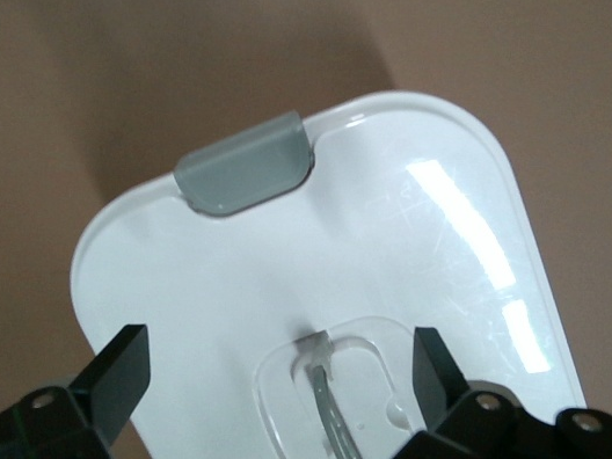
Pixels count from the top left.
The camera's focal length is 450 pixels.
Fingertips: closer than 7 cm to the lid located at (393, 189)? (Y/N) N
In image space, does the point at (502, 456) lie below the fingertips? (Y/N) Y
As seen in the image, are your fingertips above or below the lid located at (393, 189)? below
